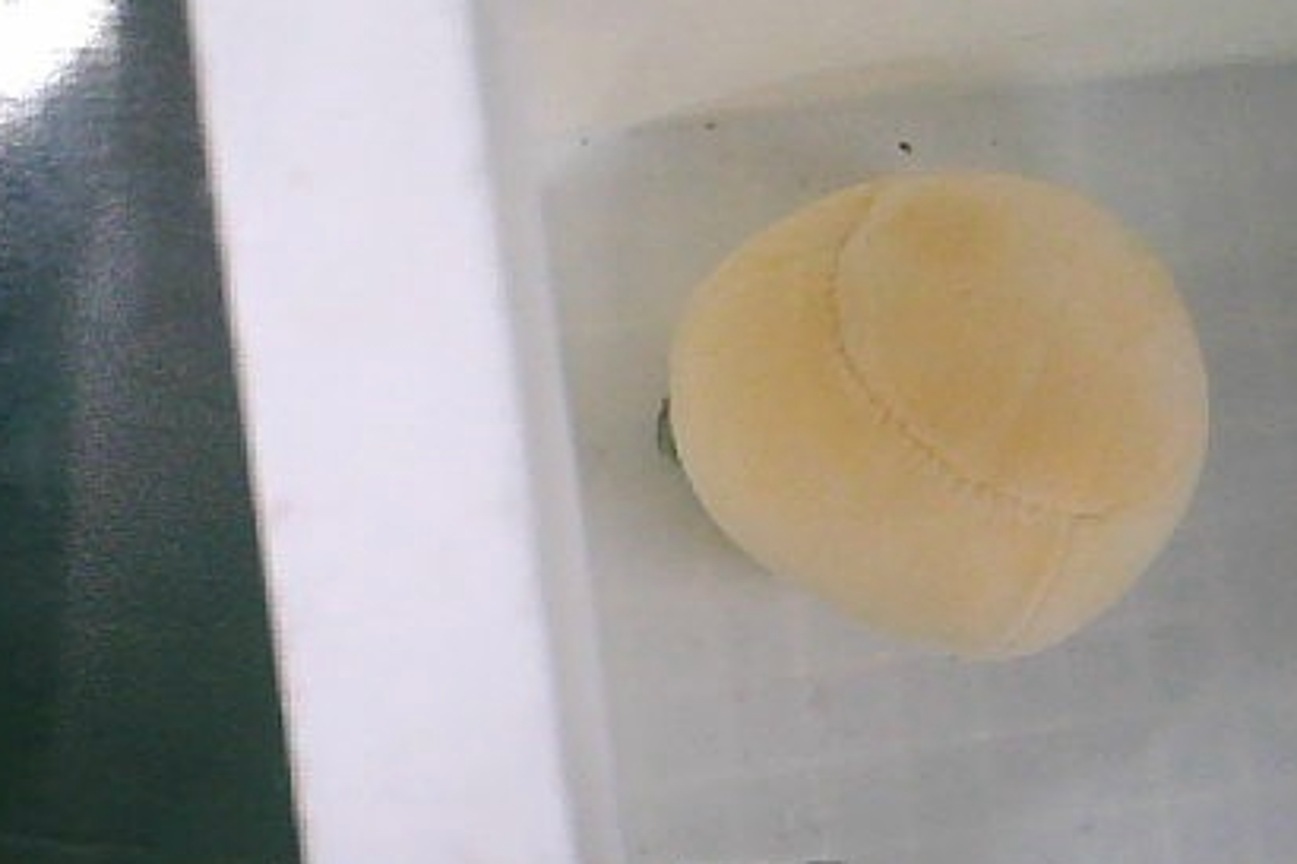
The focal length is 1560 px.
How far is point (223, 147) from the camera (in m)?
0.091
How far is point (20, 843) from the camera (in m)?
0.295
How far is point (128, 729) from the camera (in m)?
0.300
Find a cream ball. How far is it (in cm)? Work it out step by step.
Location: (947, 403)
Opposite edges: (715, 268), (1178, 521)
Span in the image = √((1178 − 715)² + (521 − 268)²) = 528 px
Physical span ≈ 8.4 cm
Depth = focal length × physical span ÷ span in the image = 1560 × 8.4 ÷ 528 = 24.8 cm
